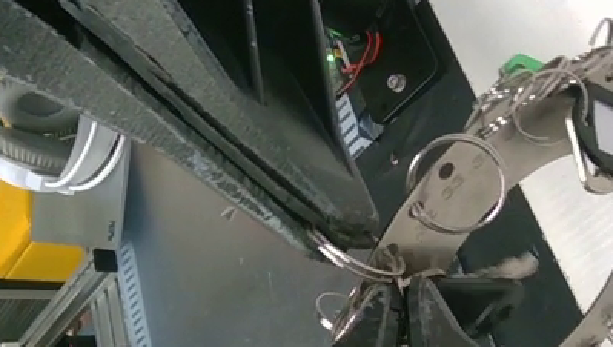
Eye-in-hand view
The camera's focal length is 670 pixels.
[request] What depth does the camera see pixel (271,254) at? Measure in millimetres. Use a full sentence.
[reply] The depth of pixel (271,254) is 575 mm.
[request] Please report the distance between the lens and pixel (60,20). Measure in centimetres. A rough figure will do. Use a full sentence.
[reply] Seen from the camera, pixel (60,20) lies at a depth of 15 cm.
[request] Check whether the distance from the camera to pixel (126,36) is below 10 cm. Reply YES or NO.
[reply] NO
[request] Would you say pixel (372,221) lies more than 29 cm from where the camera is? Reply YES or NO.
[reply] NO
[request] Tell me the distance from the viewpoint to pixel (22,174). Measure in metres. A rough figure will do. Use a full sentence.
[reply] In camera coordinates, pixel (22,174) has a depth of 0.82 m.
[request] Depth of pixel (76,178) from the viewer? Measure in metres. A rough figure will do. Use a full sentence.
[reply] Measured from the camera, pixel (76,178) is 0.78 m away.
